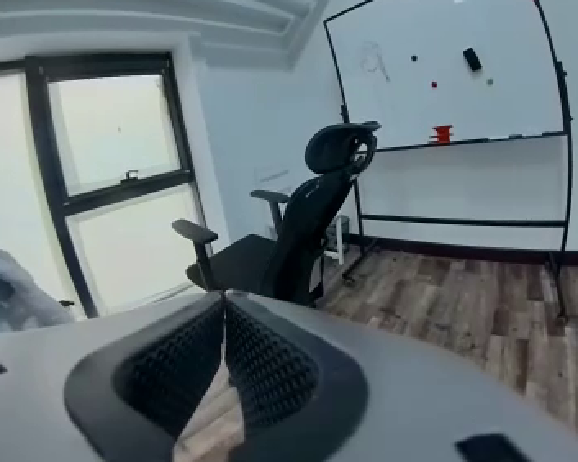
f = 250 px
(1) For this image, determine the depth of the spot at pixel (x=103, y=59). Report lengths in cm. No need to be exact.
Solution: 97 cm
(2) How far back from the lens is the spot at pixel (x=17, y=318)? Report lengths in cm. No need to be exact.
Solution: 16 cm
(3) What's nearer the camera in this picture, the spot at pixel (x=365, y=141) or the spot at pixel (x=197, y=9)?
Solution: the spot at pixel (x=365, y=141)
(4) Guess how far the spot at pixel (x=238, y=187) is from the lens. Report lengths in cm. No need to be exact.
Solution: 160 cm
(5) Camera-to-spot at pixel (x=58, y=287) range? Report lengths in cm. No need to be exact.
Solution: 109 cm
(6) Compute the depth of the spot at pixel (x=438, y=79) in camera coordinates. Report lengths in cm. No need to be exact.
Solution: 112 cm
